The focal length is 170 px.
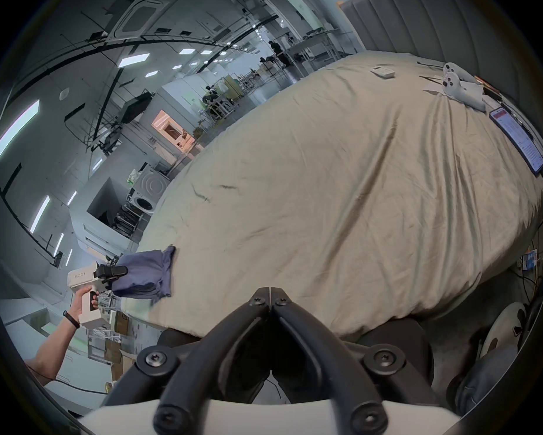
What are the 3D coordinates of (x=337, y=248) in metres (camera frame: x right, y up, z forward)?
(0.081, -0.038, 0.190)

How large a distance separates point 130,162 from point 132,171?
17.738 feet

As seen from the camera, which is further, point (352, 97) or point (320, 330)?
point (352, 97)

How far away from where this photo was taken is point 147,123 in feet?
18.54

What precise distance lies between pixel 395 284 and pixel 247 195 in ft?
1.07

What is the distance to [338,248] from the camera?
18.9 centimetres

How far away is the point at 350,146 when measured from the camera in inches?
10.34

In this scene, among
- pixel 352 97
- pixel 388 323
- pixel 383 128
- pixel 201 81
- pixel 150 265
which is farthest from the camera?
pixel 201 81

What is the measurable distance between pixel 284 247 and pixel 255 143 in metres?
0.41

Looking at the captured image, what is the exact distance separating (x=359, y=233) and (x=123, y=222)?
814.2cm

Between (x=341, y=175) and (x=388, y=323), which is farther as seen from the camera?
(x=341, y=175)

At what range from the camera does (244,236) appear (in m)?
0.30

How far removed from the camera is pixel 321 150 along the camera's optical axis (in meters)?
0.30

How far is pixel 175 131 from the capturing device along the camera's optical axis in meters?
6.26

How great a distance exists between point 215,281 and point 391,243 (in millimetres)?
286

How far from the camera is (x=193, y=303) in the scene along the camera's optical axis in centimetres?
28.9

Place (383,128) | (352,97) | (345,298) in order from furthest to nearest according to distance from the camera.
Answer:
(352,97)
(383,128)
(345,298)

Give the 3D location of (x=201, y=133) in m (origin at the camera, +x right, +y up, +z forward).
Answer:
(-3.021, 3.596, 6.187)

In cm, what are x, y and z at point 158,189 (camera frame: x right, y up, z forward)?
(-198.2, 50.0, 246.8)

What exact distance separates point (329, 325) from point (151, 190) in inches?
121.67

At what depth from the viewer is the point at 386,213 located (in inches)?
6.77

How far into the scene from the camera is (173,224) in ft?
2.00

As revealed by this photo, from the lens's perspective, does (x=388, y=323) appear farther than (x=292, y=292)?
No
